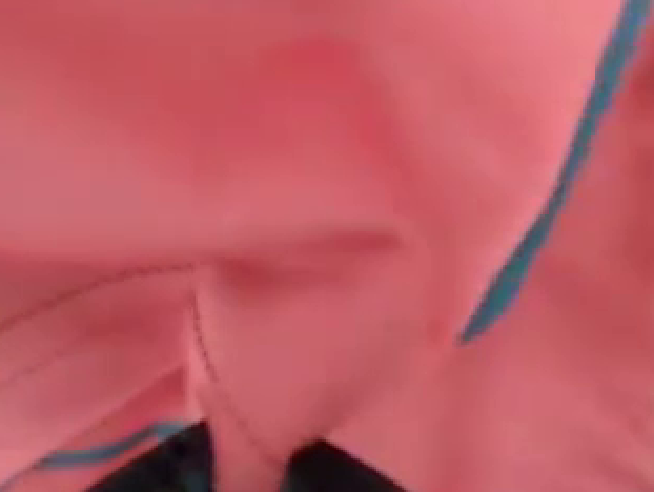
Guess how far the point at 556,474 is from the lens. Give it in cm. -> 12.6 cm.
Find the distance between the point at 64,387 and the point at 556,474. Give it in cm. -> 6.6 cm.
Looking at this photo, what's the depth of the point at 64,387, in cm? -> 12.5 cm.
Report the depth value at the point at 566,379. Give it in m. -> 0.124 m.
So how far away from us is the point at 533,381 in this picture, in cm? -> 12.7 cm.
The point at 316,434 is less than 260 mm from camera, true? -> Yep.
